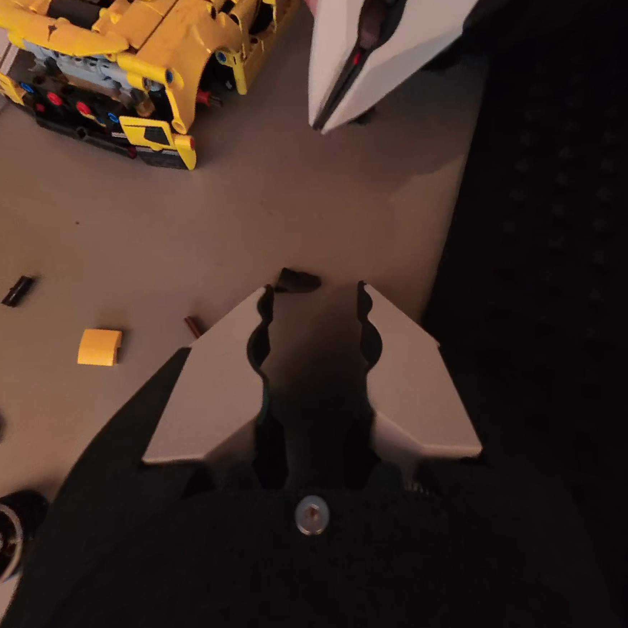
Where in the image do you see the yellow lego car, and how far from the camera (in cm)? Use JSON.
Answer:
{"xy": [123, 61], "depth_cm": 13.5}

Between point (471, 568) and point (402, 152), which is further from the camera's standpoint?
point (402, 152)

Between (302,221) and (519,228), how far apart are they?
4.68 inches

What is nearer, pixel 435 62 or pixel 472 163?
pixel 472 163

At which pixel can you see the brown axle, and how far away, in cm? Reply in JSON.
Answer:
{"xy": [192, 324], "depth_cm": 14.5}

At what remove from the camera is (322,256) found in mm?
165

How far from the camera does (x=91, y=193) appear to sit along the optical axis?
0.550 ft

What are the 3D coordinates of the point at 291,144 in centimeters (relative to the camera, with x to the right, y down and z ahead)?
(-1.5, -10.9, 18.5)

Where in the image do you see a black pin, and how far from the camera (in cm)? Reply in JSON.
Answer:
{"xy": [18, 290], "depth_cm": 14.6}

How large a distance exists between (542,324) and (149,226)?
21.1 cm

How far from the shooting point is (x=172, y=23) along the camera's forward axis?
5.58 inches

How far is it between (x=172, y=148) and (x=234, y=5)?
0.303ft

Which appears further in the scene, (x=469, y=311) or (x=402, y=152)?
(x=402, y=152)

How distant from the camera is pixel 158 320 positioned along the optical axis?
0.492 feet

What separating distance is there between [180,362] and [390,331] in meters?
0.068

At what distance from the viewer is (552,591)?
0.043 m

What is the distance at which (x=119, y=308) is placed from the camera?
151 millimetres

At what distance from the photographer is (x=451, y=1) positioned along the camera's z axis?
0.348 feet

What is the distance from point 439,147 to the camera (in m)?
0.190

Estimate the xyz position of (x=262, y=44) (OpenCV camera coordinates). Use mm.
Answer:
(-34, -178, 191)
